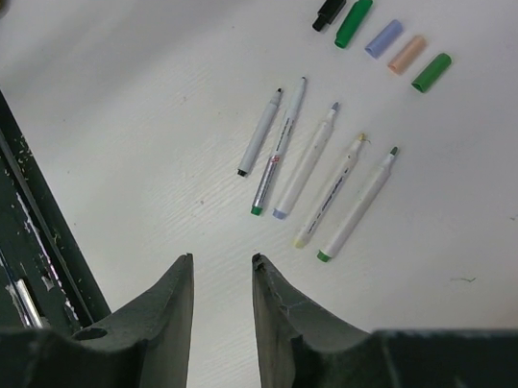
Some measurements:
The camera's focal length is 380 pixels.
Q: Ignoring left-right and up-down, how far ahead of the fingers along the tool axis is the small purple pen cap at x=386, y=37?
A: 23 centimeters
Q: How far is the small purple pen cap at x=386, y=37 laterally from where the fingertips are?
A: right by 13 centimeters
